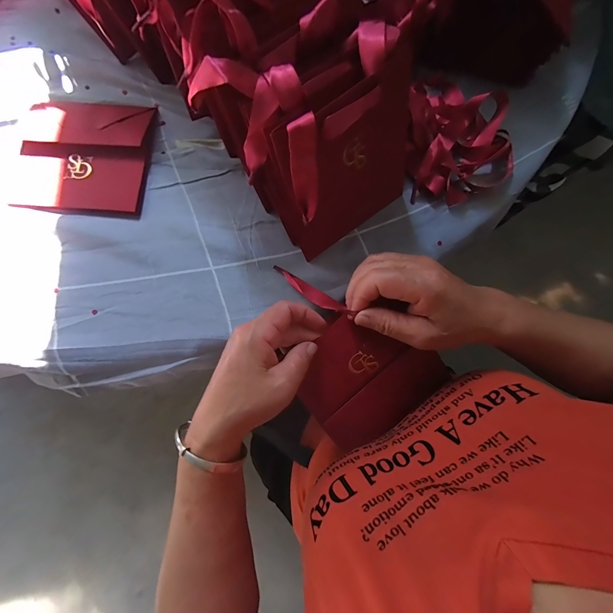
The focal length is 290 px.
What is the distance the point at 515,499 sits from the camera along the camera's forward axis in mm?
180

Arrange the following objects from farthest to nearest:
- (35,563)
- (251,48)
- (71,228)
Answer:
(35,563), (71,228), (251,48)

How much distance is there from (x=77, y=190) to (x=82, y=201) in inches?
0.59

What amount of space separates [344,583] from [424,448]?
10.7 cm

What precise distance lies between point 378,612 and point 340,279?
0.24m

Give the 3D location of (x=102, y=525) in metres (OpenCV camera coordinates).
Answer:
(-0.752, 0.806, 1.081)

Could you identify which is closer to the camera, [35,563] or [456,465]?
[456,465]

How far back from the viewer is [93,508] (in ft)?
3.60

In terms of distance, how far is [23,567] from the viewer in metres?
1.04

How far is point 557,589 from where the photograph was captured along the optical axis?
0.14 meters

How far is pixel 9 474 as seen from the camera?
1097 mm

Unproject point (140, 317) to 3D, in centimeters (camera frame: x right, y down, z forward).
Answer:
(-16.8, 1.1, 29.8)

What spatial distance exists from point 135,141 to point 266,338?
0.28 meters

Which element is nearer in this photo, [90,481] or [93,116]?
[93,116]

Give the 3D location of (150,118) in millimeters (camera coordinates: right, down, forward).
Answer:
(-182, -220, 343)

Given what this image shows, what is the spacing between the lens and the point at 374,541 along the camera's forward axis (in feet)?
0.60

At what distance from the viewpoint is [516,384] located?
238mm

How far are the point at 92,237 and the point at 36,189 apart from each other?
0.09m

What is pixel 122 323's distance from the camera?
0.969ft

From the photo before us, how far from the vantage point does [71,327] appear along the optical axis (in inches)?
11.47

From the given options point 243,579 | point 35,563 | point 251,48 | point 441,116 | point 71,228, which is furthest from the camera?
point 35,563

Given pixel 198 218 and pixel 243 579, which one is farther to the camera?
pixel 198 218

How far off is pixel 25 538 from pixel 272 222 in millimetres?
1539
